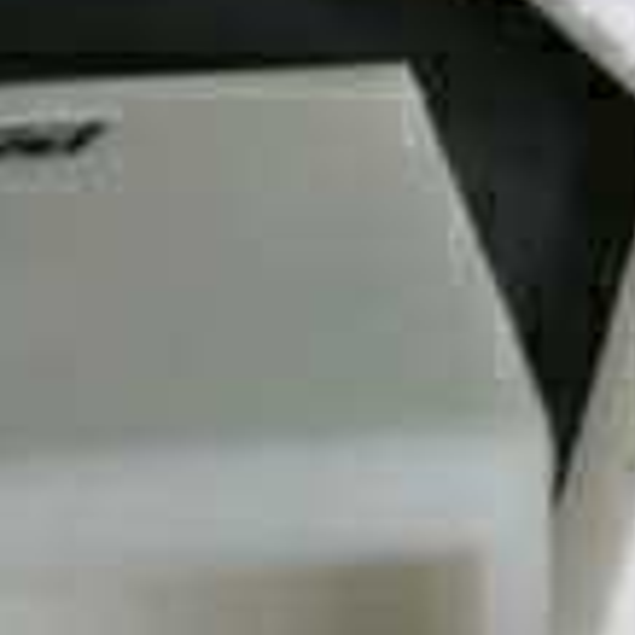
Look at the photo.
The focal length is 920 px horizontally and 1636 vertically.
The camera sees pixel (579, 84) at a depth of 18.9 centimeters.
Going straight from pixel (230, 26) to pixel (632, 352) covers 8.9 centimeters.
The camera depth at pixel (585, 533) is 18.6 centimeters.
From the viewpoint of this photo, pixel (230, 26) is 17.9 centimeters away.
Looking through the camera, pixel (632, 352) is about 18.4 centimeters away.
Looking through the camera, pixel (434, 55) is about 18.4 centimeters away.
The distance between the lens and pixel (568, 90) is 18.9 centimeters.
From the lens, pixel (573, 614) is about 18.3 centimeters away.
